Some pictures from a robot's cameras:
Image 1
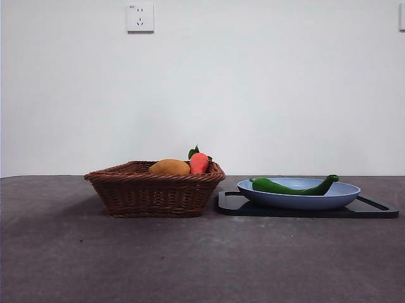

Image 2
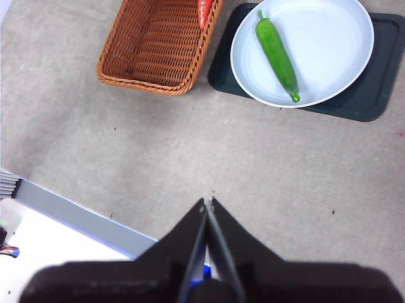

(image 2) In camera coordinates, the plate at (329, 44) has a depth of 42.2cm.
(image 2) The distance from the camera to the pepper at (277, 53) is 41.7cm.
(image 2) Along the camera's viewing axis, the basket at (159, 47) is 53.3cm out.
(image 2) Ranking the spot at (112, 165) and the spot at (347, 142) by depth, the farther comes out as the spot at (112, 165).
